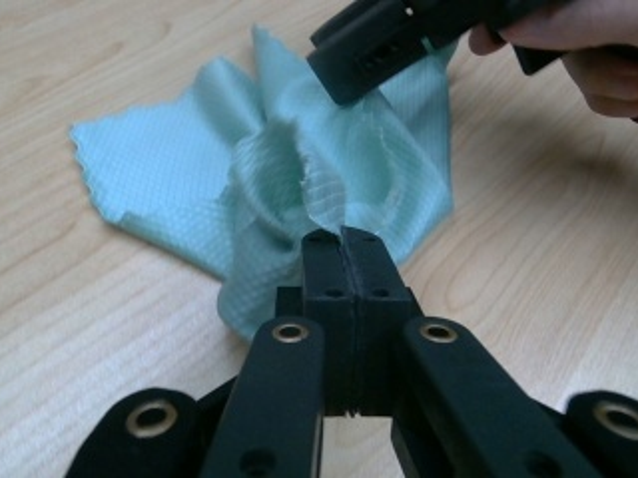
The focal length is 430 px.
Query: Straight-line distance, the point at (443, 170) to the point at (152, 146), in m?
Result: 0.137 m
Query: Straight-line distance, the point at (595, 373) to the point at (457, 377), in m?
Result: 0.130 m
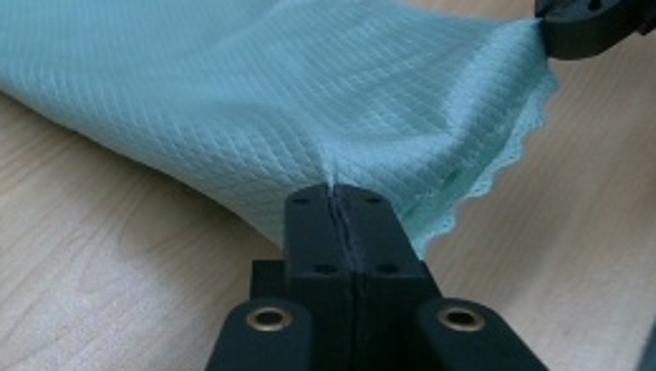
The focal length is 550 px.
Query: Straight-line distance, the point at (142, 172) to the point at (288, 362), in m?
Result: 0.134 m
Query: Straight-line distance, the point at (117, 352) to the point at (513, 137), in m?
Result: 0.118 m
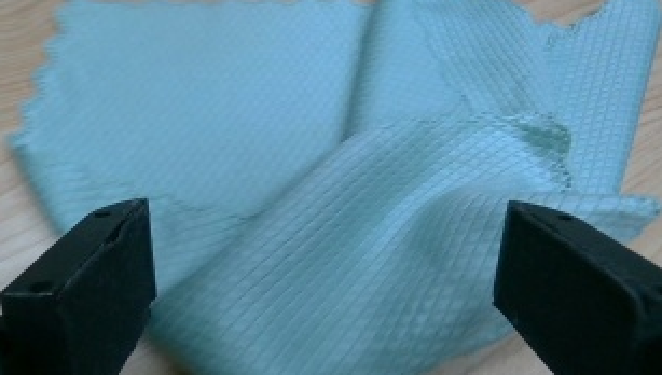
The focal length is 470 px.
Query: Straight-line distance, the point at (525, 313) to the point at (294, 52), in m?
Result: 0.116 m
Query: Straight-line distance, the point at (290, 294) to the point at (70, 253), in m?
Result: 0.045 m
